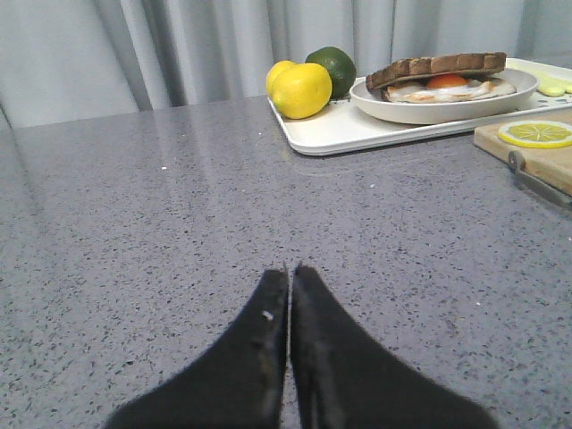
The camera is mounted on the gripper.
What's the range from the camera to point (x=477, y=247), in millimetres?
258 mm.
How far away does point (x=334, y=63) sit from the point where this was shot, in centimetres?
57 cm.
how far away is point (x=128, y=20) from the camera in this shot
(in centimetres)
64 cm.
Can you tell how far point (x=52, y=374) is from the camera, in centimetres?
21 cm.
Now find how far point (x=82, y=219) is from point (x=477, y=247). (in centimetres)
30 cm.
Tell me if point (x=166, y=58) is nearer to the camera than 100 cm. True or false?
True.
